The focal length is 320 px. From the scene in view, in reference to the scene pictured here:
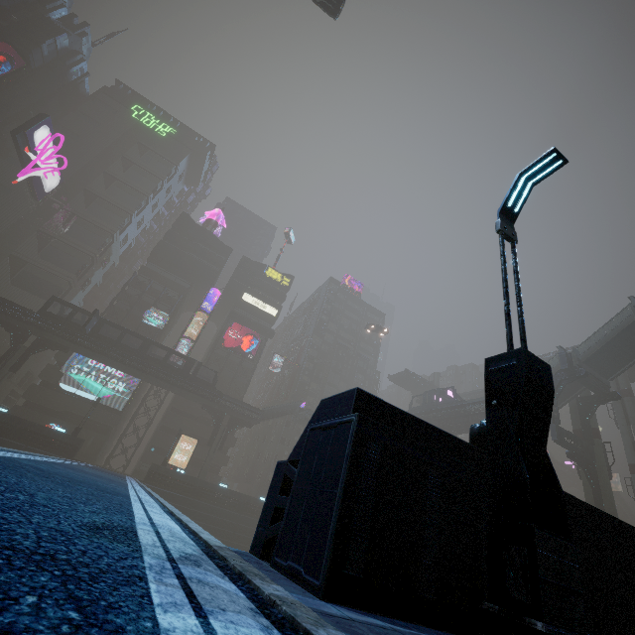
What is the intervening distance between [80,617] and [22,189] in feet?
255

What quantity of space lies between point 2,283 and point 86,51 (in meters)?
65.1

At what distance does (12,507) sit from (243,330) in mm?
57087

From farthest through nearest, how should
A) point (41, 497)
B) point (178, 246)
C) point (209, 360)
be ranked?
1. point (178, 246)
2. point (209, 360)
3. point (41, 497)

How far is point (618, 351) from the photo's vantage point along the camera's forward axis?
30.2m

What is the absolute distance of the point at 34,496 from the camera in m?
3.16

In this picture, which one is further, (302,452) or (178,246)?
(178,246)

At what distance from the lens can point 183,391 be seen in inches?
1702

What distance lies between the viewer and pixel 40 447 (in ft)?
108

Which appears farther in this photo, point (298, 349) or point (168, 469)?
point (298, 349)

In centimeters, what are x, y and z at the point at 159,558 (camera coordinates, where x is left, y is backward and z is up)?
(115, -231, -175)

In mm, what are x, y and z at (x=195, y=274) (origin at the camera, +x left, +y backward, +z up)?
(22933, -59906, 8144)

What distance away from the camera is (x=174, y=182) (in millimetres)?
76438

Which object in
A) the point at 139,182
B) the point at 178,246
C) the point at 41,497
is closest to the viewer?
the point at 41,497

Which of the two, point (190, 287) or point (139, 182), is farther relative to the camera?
point (139, 182)

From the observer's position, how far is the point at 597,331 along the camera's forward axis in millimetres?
30734

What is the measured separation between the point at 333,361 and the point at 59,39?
8772cm

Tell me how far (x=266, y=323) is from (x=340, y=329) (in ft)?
59.9

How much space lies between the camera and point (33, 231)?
53.5m

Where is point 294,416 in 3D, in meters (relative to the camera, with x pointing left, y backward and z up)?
(3.84, -52.25, -16.25)

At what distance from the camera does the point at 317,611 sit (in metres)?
2.25

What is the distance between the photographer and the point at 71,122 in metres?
64.3

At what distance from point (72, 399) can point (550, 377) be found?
55.3 m
